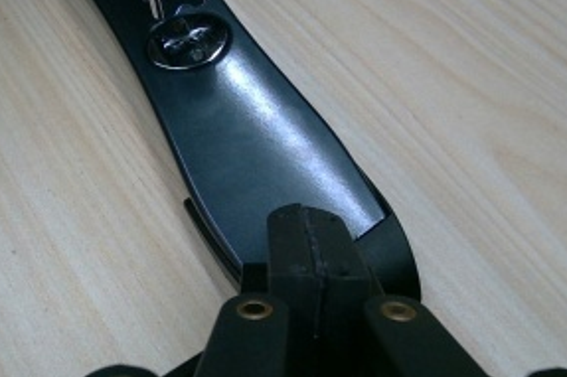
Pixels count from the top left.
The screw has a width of 2.6 cm.
